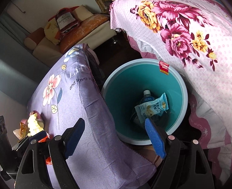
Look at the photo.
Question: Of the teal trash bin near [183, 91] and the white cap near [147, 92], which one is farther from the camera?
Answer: the white cap

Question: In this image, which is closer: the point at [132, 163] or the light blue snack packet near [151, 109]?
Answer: the point at [132, 163]

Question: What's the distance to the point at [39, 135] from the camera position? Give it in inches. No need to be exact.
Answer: 6 inches

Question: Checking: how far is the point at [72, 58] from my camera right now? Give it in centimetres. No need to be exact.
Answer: 34 centimetres

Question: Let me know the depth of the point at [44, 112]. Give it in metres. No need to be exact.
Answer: 0.30 metres

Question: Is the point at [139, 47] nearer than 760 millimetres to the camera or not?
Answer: yes

